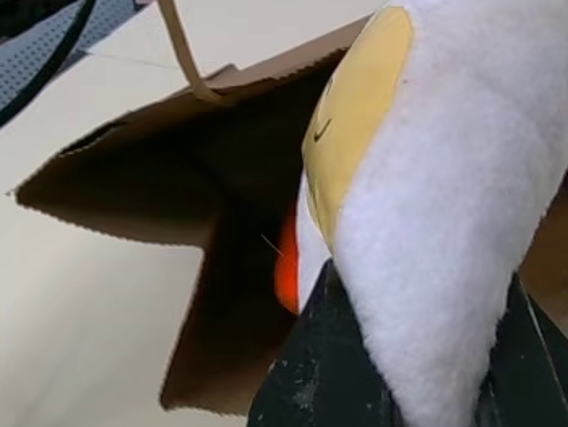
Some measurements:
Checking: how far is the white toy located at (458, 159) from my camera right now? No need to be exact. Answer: The camera is 0.07 m from the white toy located at (458, 159).
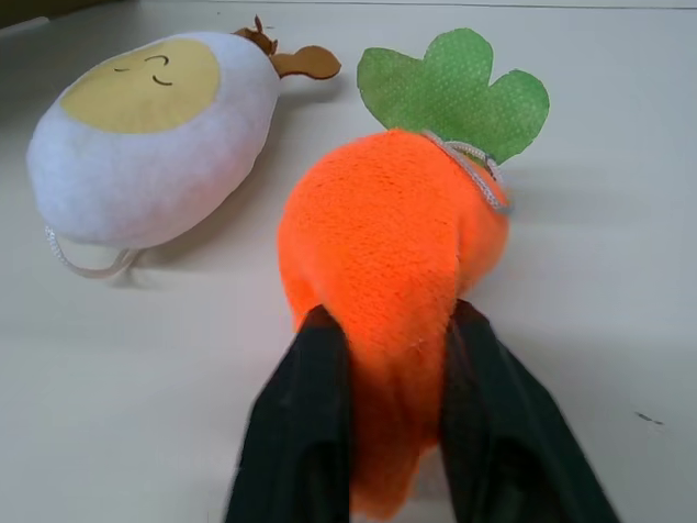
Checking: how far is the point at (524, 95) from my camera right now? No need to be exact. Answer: The camera is 0.11 m from the point at (524, 95).
